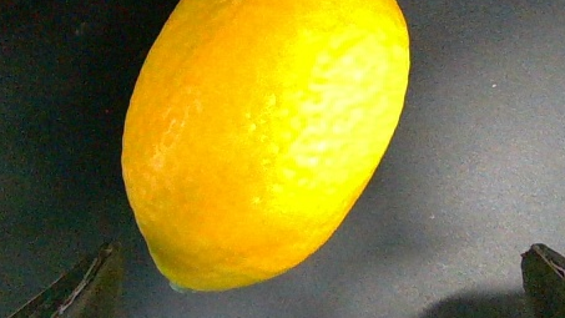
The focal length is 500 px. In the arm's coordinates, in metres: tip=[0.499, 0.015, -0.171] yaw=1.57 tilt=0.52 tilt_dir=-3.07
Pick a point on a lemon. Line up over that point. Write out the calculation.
Lemon: at (268, 97)
Going straight down, the gripper lands at: (317, 262)
Gap right in the picture ~ -0.010 m
Gap up in the picture ~ 0.032 m
Picture right, in the arm's axes = (cos(yaw), sin(yaw)) = (cos(1.57), sin(1.57)) = (0.001, 1.000)
Picture up, in the arm's axes = (-sin(yaw), cos(yaw)) = (-1.000, 0.001)
Move = gap right * picture right + gap up * picture up = -0.010 * (0.001, 1.000) + 0.032 * (-1.000, 0.001) = (-0.032, -0.010) m
New position = tip + move = (0.499, 0.015) + (-0.032, -0.010) = (0.467, 0.005) m
Distance to move = sqrt((-0.032)**2 + (-0.010)**2) = 0.034 m
Lined up before the move (within 0.02 m)? 0.034 >= 0.02, so no
